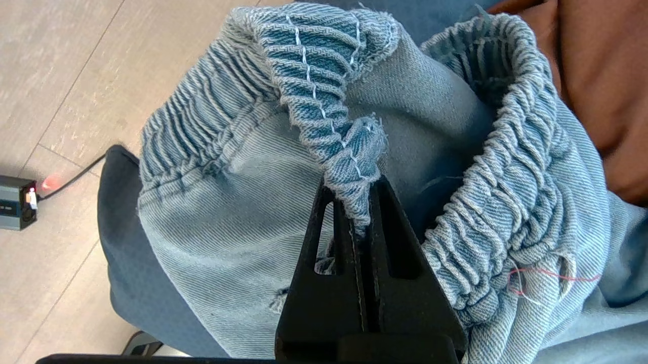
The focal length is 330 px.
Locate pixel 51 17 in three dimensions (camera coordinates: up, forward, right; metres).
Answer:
(0.369, 0.732, -0.595)

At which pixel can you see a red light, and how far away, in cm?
[50, 183], 80.5 cm

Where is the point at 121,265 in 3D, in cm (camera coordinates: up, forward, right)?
(-6.6, 26.8, -16.3)

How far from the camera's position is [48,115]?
2.544 ft

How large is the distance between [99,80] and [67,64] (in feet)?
0.235

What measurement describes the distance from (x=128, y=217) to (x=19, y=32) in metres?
0.776

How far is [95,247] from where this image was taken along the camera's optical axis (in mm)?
853

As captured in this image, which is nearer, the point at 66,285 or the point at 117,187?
the point at 117,187

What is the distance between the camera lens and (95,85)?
0.779m

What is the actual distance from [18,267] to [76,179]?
0.872 ft

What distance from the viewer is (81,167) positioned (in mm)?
811

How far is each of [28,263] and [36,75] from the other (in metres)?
0.461

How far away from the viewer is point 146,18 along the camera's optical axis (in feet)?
2.496

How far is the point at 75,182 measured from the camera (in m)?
0.812

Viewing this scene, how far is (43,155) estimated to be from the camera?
790mm

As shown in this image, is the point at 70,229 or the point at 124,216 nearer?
the point at 124,216

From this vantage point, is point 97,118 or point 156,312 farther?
point 97,118

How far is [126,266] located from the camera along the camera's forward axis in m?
0.267

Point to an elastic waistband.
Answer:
[324, 75]
